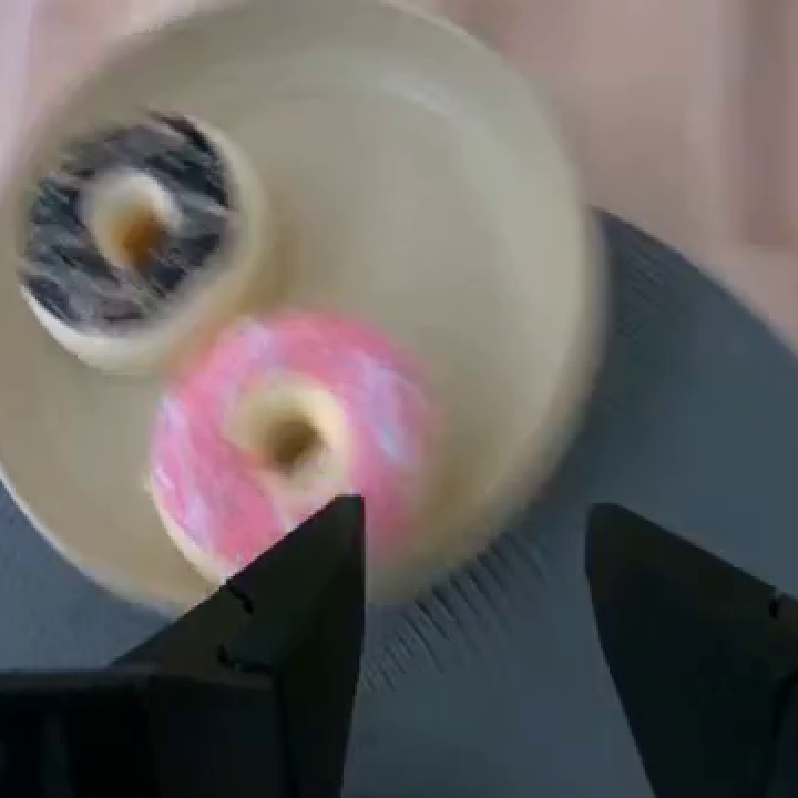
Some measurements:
### Moving from the pink frosted donut at (293, 417) to the tiny donut at (145, 233), does the horizontal pixel coordinate increase?
no

### In a left-right flipped copy of this picture, which side would the tiny donut at (145, 233) be on relative to the pink frosted donut at (293, 417), left or right?
right

